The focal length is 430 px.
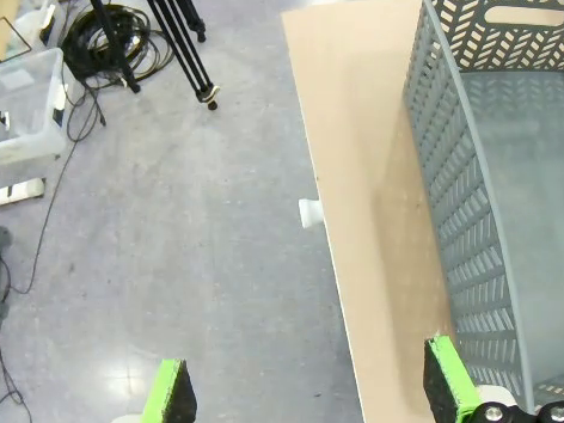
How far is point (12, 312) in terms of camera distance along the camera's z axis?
123.5 centimetres

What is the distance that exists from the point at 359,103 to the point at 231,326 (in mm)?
929

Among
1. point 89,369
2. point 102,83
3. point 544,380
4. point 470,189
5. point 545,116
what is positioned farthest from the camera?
point 102,83

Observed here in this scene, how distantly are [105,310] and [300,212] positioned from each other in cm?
65.9

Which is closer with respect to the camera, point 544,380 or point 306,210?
point 544,380

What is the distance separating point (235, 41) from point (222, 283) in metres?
0.84

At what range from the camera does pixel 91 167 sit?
1360mm

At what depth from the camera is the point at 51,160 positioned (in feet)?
4.56

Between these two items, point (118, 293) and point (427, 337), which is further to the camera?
point (118, 293)

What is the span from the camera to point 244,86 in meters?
1.39

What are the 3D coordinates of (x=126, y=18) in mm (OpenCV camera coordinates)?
(-631, -768, 1535)

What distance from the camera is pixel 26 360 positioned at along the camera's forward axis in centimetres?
118.3

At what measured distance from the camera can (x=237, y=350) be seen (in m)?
1.15

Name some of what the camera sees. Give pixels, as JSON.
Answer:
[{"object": "tripod", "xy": [160, 8]}]

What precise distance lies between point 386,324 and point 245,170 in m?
1.02

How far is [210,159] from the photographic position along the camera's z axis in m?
1.32

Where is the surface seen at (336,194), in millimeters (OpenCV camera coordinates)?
(43, -14, 345)

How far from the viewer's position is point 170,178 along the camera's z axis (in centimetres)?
131.1
